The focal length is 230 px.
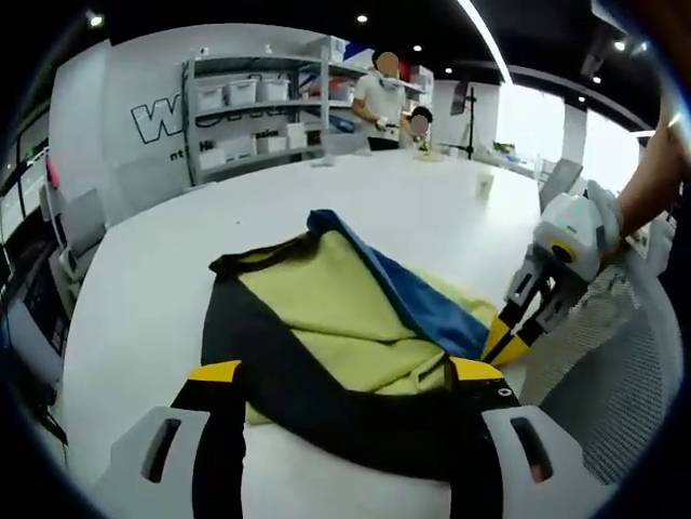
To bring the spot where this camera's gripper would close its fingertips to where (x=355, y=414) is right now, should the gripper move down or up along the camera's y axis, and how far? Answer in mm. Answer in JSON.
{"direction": "down", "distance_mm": 72}

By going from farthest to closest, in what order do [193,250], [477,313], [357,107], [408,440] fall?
1. [357,107]
2. [193,250]
3. [477,313]
4. [408,440]

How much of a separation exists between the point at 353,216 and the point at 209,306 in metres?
0.355

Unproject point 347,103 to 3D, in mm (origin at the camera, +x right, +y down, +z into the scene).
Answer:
(-31, -1962, 2422)

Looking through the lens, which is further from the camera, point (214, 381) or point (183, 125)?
point (183, 125)

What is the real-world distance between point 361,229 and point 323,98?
95.51 inches

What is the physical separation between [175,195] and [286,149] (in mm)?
1413

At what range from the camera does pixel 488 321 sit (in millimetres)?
239

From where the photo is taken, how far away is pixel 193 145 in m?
1.460

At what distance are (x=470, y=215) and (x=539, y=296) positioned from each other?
1.033 ft

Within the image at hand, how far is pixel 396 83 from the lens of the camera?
1.447m

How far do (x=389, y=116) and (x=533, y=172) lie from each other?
8.226ft

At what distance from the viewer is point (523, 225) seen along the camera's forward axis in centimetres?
50.2

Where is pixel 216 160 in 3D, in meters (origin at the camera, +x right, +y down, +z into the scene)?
(-1.211, -0.893, 1.695)

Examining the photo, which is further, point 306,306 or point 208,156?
point 208,156

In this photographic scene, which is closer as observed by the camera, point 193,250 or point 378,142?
point 193,250

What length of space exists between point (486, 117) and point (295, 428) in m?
5.893

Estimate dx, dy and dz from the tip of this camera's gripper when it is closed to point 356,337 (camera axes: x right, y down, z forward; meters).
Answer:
(0.010, 0.029, 0.098)

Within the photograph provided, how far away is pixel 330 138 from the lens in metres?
1.376

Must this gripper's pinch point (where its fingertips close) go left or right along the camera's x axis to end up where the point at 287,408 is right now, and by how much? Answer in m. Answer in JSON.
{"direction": "left", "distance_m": 0.047}

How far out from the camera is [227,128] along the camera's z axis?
6.732ft

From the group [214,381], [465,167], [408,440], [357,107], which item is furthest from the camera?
[357,107]

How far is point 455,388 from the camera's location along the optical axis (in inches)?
3.20

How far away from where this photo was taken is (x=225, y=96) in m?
1.532

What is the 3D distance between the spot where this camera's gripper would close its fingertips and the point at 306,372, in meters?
0.084

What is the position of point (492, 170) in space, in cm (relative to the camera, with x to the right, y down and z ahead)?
(101.7, -62.8, 131.0)

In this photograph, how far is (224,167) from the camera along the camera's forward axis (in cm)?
175.6
